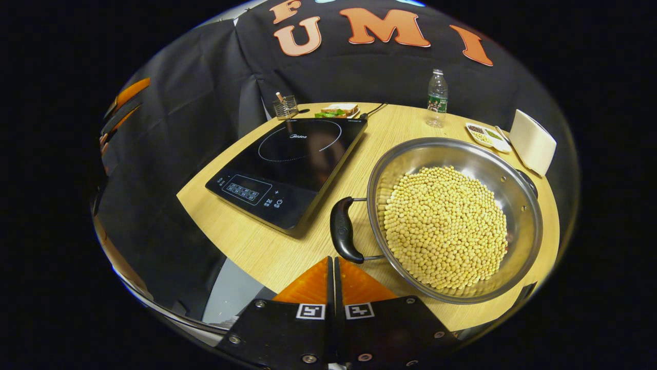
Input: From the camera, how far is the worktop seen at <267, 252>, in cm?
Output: The camera is 21.6 cm from the worktop seen at <267, 252>.
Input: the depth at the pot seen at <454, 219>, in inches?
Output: Estimated at 7.2 in.
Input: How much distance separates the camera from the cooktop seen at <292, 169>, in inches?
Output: The depth is 10.6 in.
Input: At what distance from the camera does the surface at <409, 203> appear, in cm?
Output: The surface at <409, 203> sits about 21.9 cm away.
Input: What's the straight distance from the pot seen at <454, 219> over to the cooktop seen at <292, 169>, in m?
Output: Around 0.270 m.
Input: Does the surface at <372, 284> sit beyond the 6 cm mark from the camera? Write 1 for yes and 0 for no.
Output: 1
